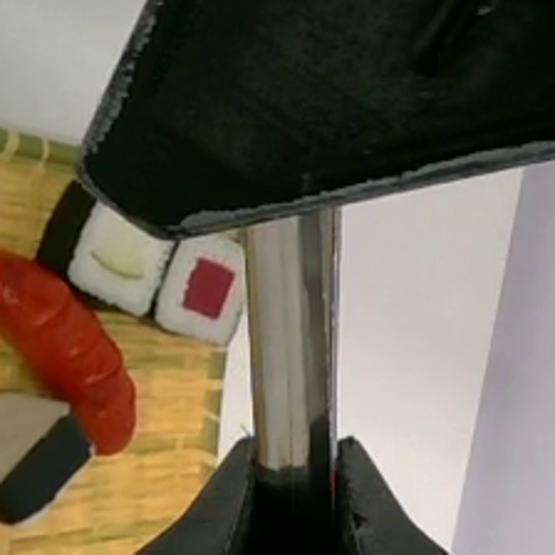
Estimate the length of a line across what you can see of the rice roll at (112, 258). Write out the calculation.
Actual size ~ 4.5 cm
Edges: (50, 219), (157, 286)
Apparent size = sqrt((157 - 50)**2 + (286 - 219)**2) = 126 px
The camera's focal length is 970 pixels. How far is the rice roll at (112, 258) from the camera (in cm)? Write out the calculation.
Distance from the camera = focal length * actual size / apparent size = 970 * 4.5 / 126 = 34.6 cm
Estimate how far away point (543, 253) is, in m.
0.663
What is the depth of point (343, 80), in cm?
8.5
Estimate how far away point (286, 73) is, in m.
0.086
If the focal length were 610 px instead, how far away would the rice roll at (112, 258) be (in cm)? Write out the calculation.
Distance from the camera = focal length * actual size / apparent size = 610 * 4.5 / 126 = 21.8 cm
